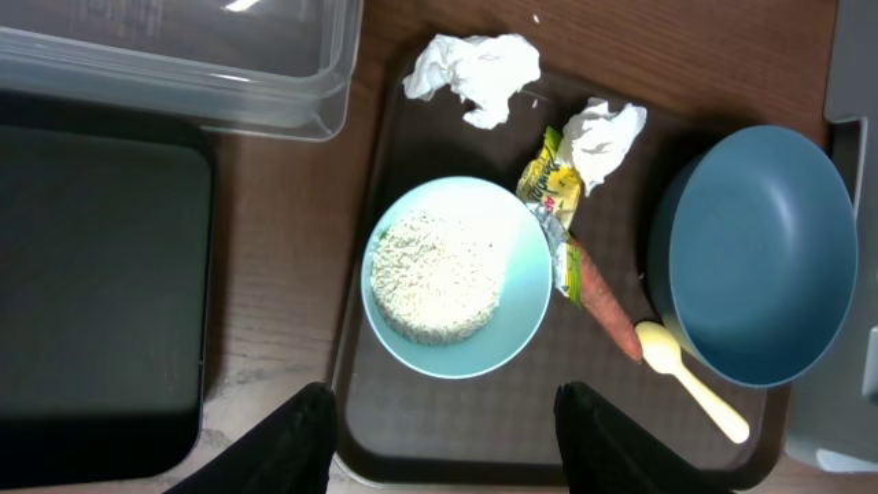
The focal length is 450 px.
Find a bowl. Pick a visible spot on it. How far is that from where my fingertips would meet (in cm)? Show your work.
Where the fingertips would meet: at (437, 406), depth ≈ 9.5 cm
Bowl: at (468, 198), depth ≈ 28.2 cm
Ahead = object depth - fingertip depth = 28.2 - 9.5 = 18.7 cm
Right of the fingertips ≈ 1.8 cm
Down from the fingertips ≈ -6.5 cm
Total distance = √(ahead² + right² + down²) = √(18.7² + 1.8² + (-6.5)²) = 19.9 cm
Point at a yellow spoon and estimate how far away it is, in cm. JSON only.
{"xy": [660, 343], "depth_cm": 35.2}
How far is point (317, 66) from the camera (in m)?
0.28
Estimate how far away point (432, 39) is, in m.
0.31
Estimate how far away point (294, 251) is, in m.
0.28
